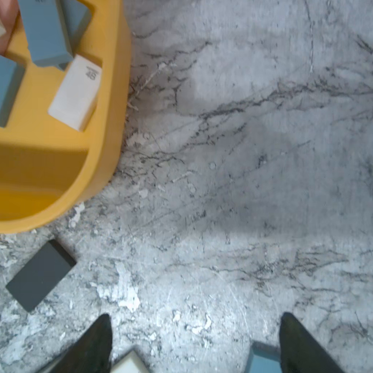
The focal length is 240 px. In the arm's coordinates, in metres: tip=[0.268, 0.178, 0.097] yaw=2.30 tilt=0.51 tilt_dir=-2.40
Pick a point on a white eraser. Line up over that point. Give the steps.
White eraser: pixel (76, 93)
Spot straight below the gripper: (199, 270)
Offset right in the image ≈ -0.087 m
Offset up in the image ≈ 0.119 m
Image right, in the arm's axes = (cos(yaw), sin(yaw)) = (cos(2.30), sin(2.30)) = (-0.666, 0.746)
Image up, in the arm's axes = (-sin(yaw), cos(yaw)) = (-0.746, -0.666)
Move = offset right × image right + offset up × image up = -0.087 × (-0.666, 0.746) + 0.119 × (-0.746, -0.666) = (-0.031, -0.144) m
Goal = tip + move = (0.268, 0.178) + (-0.031, -0.144) = (0.237, 0.034) m
Distance to move = √((-0.031)² + (-0.144)²) = 0.147 m
Lined up before the move (within 0.02 m)? 0.147 ≥ 0.02, so no
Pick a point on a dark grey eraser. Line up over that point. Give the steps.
Dark grey eraser: pixel (40, 280)
Spot straight below the gripper: (199, 270)
Offset right in the image ≈ -0.114 m
Offset up in the image ≈ -0.005 m
Image right, in the arm's axes = (cos(yaw), sin(yaw)) = (cos(2.30), sin(2.30)) = (-0.666, 0.746)
Image up, in the arm's axes = (-sin(yaw), cos(yaw)) = (-0.746, -0.666)
Move = offset right × image right + offset up × image up = -0.114 × (-0.666, 0.746) + (-0.005) × (-0.746, -0.666) = (0.080, -0.082) m
Goal = tip + move = (0.268, 0.178) + (0.080, -0.082) = (0.348, 0.096) m
Distance to move = √(0.080² + (-0.082)²) = 0.115 m
Lined up before the move (within 0.02 m)? 0.115 ≥ 0.02, so no
